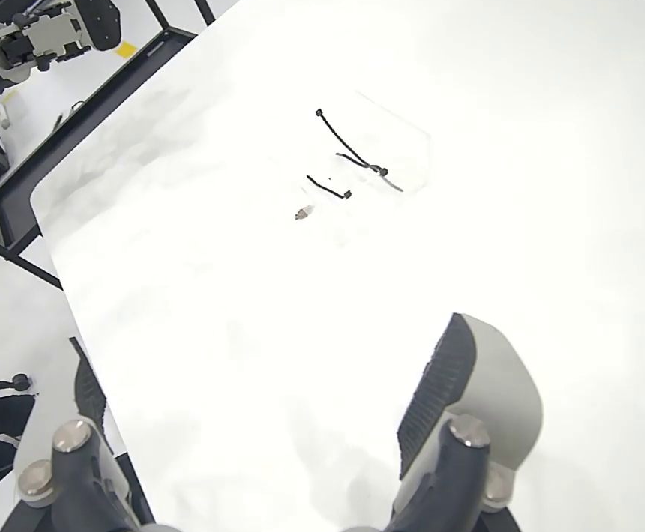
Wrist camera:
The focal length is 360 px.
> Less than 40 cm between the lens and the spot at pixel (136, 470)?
yes
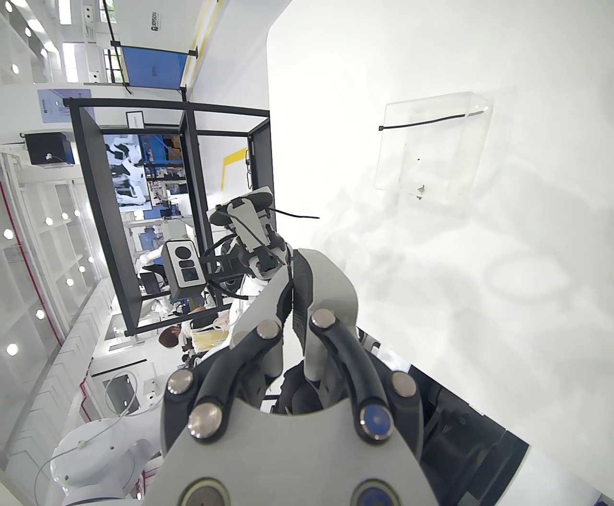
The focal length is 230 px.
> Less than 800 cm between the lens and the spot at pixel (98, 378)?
yes
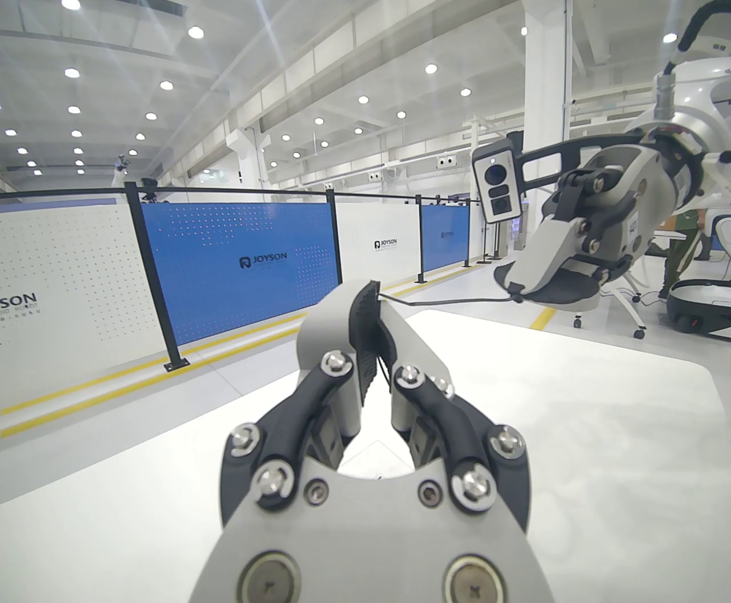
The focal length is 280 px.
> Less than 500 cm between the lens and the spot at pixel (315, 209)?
yes
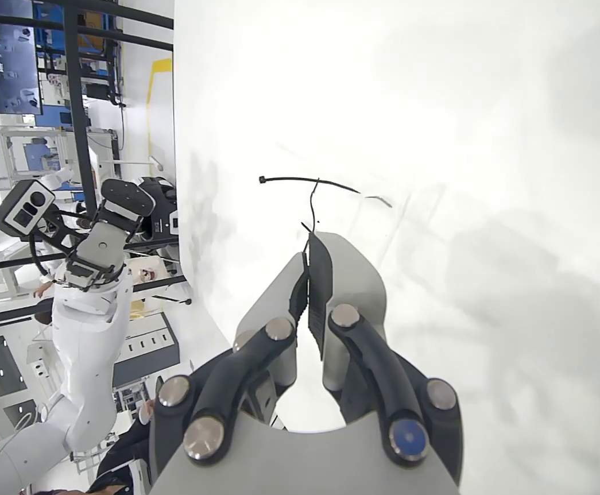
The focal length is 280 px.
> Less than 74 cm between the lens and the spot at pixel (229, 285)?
yes
